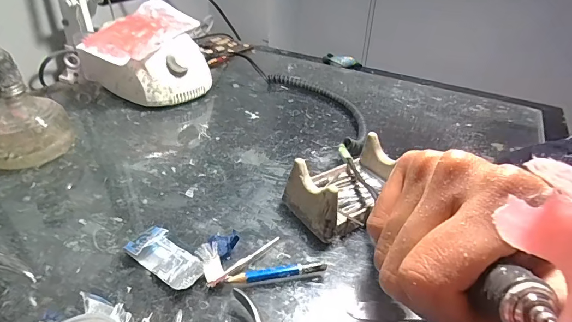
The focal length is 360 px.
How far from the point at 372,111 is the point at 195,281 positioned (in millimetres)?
315

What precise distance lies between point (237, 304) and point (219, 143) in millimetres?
192

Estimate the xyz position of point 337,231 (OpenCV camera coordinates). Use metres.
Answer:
(0.038, 0.053, 0.267)

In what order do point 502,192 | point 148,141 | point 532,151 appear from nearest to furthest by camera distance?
point 502,192 < point 532,151 < point 148,141

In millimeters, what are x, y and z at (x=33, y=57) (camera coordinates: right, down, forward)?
(-342, -141, 483)

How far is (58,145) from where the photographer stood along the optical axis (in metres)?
0.350

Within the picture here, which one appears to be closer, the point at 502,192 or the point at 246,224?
the point at 502,192

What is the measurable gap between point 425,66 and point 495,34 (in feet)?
0.560

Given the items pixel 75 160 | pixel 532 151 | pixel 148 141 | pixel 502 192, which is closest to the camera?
pixel 502 192

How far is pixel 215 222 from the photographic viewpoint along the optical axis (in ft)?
0.929

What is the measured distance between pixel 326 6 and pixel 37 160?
0.707 m

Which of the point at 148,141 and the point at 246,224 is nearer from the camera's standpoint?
the point at 246,224

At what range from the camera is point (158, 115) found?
42.7 centimetres

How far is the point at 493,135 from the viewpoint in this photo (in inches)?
16.19

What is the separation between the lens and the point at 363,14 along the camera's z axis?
2.682ft

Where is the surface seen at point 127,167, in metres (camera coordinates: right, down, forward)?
(-0.151, 0.007, 0.340)

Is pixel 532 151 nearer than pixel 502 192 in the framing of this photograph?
No

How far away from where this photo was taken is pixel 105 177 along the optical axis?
327 mm

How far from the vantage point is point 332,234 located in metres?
0.265

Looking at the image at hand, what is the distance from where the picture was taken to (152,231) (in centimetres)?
25.9

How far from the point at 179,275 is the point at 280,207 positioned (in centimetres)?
9.8

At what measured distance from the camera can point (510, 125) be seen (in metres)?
0.434

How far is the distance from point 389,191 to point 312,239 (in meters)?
0.120
